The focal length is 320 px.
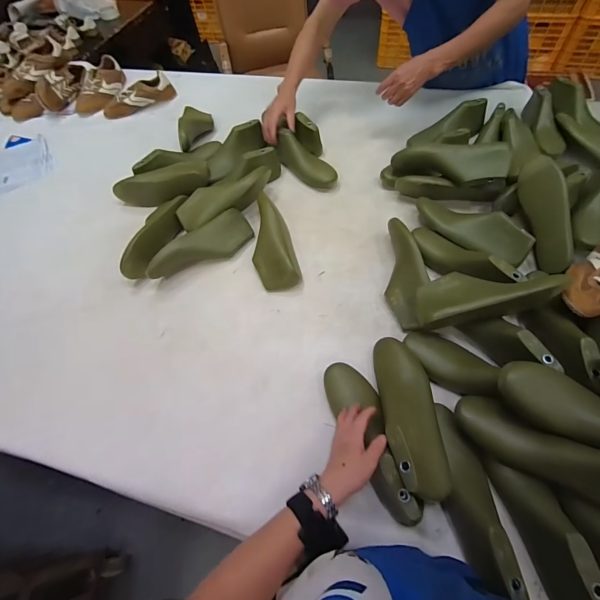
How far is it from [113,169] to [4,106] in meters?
0.423

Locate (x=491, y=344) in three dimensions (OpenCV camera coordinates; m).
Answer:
(0.351, 0.081, 0.580)

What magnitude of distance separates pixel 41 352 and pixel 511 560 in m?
0.898

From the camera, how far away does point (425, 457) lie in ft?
1.532

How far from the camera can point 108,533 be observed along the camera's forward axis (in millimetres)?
1235

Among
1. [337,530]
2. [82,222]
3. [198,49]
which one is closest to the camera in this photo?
[337,530]

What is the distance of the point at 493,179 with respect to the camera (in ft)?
2.323

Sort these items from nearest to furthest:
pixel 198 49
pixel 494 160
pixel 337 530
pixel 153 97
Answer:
pixel 337 530 < pixel 494 160 < pixel 153 97 < pixel 198 49

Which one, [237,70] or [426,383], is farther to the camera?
[237,70]

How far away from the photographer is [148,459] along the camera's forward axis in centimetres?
59.7

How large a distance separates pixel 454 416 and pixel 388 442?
13.4cm

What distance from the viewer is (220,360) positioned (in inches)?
26.45

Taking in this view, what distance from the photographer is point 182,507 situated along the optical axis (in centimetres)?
55.5

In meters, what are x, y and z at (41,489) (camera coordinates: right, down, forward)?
(-0.880, 0.646, 1.156)

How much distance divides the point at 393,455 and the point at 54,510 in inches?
51.38

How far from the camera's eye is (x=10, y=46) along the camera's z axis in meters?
1.434

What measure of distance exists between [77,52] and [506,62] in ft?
5.753

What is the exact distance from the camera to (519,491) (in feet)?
1.554

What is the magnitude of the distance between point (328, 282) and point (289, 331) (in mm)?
145

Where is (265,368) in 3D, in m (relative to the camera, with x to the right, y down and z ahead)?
(-0.069, 0.138, 0.664)

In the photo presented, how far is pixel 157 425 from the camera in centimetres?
62.3

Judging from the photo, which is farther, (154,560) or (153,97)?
(154,560)

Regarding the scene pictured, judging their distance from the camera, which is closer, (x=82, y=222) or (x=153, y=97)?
(x=82, y=222)
